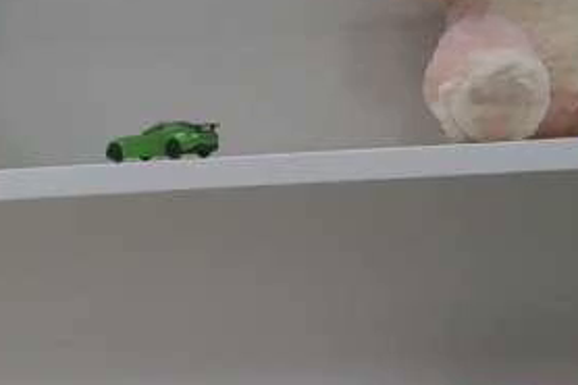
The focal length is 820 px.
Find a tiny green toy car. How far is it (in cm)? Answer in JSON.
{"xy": [169, 140], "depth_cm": 53.6}
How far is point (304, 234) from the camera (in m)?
0.73
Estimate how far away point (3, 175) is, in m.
0.50
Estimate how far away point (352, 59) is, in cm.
70.3
